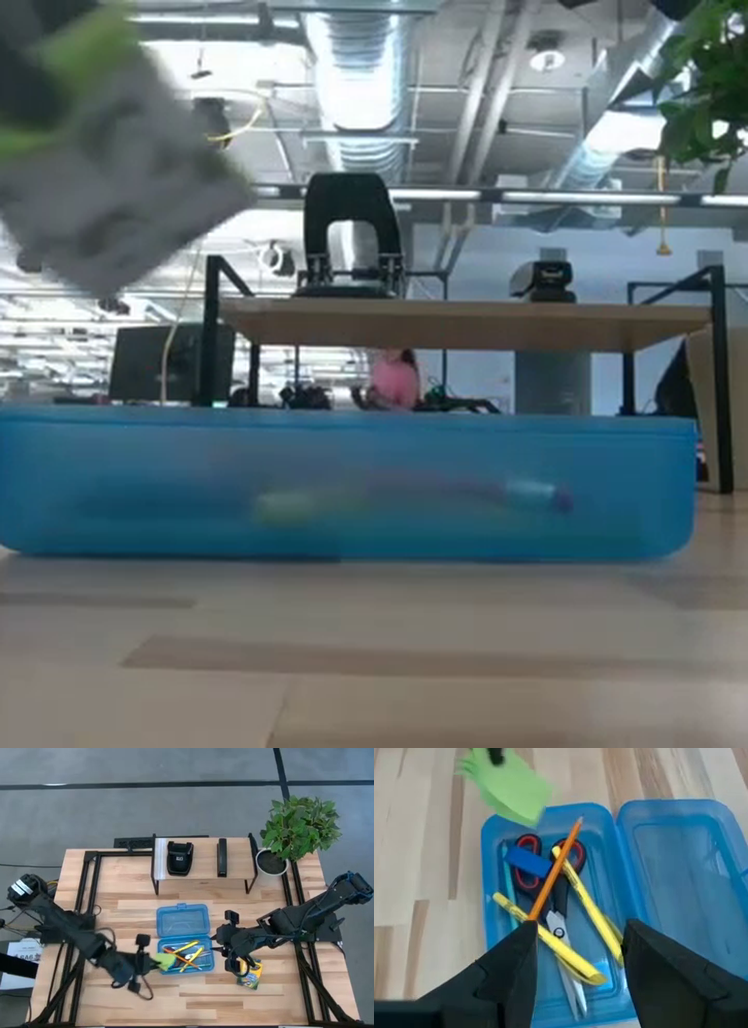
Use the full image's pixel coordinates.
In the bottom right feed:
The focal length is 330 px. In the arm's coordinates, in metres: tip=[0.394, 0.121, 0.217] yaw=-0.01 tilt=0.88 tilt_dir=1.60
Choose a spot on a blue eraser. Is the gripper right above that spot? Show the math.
Blue eraser: at (532, 862)
Where the gripper would land: (574, 1017)
Offset right in the picture ≈ -0.039 m
Offset up in the picture ≈ 0.148 m
Picture right, in the arm's axes = (cos(yaw), sin(yaw)) = (cos(-0.01), sin(-0.01)) = (1.000, -0.010)
Picture up, in the arm's axes = (-sin(yaw), cos(yaw)) = (0.010, 1.000)
Move = offset right · picture right + offset up · picture up = -0.039 · (1.000, -0.010) + 0.148 · (0.010, 1.000) = (-0.038, 0.148) m
Target = tip + move = (0.394, 0.121) + (-0.038, 0.148) = (0.356, 0.269) m
Length of the move = √((-0.038)² + 0.148²) = 0.153 m
Lined up (within 0.02 m)? 0.153 ≥ 0.02, so no
